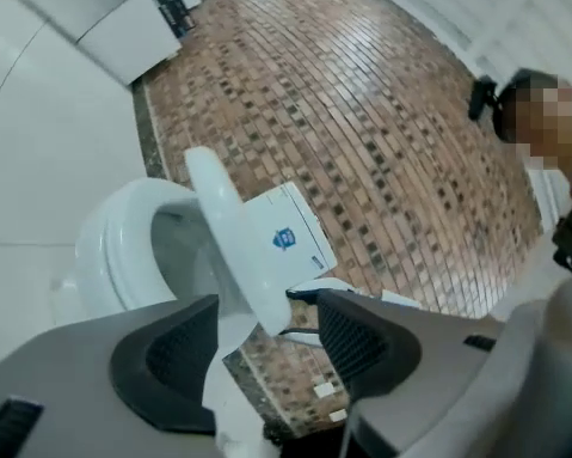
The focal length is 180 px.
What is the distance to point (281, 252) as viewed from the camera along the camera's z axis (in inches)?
23.44

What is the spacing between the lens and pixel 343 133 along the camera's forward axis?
2.609ft

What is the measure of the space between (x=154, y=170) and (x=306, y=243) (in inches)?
35.14

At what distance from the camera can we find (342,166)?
2.613 feet

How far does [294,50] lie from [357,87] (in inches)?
18.46

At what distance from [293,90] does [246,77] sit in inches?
11.83

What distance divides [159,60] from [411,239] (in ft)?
6.208

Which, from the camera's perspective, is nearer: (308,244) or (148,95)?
(308,244)

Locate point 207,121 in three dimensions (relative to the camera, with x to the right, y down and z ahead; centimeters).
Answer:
(-42.7, -58.4, 81.8)

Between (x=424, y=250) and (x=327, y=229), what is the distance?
50.5cm

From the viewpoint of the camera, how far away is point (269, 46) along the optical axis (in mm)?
804

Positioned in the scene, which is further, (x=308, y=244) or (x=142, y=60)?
(x=142, y=60)

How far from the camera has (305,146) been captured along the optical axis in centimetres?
80.2

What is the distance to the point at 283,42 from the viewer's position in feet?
2.625

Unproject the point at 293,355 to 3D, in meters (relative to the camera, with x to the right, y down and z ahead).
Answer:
(0.043, 0.613, 0.797)

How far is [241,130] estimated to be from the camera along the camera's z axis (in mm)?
812

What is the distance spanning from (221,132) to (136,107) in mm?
742

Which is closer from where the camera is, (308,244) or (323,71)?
(308,244)

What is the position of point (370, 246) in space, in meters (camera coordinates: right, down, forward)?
(0.385, 0.087, 0.793)

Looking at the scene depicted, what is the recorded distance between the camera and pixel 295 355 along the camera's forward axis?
2.613 ft

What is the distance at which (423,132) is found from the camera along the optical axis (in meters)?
0.779
